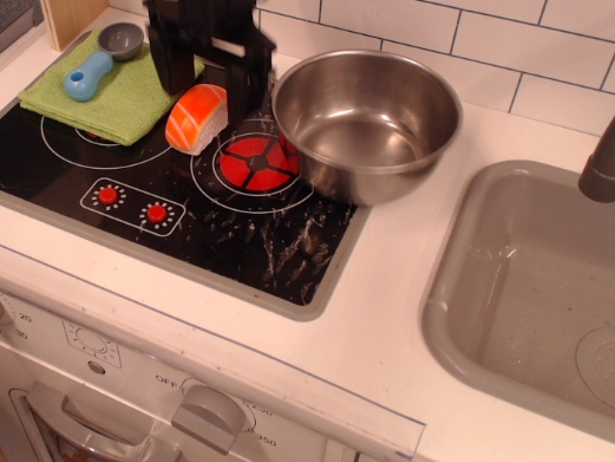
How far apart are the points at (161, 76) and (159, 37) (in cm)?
3.2
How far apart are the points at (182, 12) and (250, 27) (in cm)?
4.3
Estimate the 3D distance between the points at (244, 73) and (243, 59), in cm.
1.1
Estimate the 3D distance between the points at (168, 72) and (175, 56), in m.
0.014
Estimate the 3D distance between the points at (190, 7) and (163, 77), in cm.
6.9
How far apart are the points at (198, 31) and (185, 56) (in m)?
0.054
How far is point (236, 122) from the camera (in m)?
0.471
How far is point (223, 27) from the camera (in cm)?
44.3
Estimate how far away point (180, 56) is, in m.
0.491
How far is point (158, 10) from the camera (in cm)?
46.1
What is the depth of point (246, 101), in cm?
45.3
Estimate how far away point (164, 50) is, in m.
0.472
